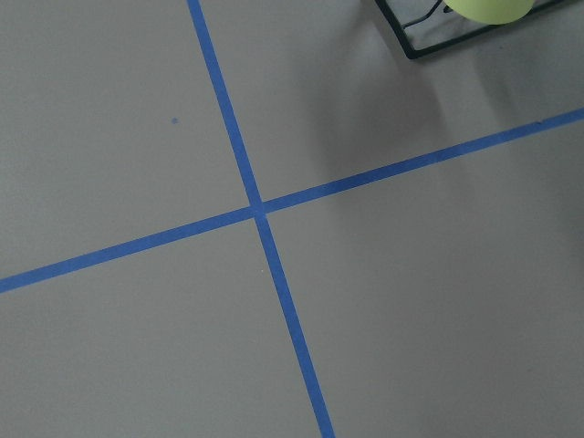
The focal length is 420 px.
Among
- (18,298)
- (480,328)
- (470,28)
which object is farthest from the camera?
(470,28)

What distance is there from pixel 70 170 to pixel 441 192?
30.9 centimetres

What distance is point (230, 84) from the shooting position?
14.23 inches

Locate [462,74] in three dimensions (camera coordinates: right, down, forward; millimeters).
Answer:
(154, -133, 383)

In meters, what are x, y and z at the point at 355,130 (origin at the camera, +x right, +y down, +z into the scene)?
(0.055, -0.079, 0.367)

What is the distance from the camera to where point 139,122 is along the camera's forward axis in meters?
0.350

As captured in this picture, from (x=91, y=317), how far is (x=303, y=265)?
0.170 metres

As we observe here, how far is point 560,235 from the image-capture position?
373 millimetres

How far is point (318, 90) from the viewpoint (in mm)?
368

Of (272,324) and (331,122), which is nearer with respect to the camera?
(272,324)

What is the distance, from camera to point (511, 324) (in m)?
0.359

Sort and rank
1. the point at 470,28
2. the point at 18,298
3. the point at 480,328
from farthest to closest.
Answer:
the point at 470,28, the point at 480,328, the point at 18,298

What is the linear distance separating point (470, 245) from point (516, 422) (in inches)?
5.92

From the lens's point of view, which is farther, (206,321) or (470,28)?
(470,28)

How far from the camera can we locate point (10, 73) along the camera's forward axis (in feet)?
1.132

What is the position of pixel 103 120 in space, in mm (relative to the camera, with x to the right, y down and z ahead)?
(-155, -82, 347)

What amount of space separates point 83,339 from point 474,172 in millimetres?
350

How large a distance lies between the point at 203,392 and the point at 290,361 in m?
0.072

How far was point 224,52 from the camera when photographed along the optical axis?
36.5 centimetres

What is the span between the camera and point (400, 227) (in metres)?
0.360

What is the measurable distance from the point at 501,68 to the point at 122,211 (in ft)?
1.170

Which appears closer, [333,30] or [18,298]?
[18,298]

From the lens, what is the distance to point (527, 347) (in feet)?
1.173
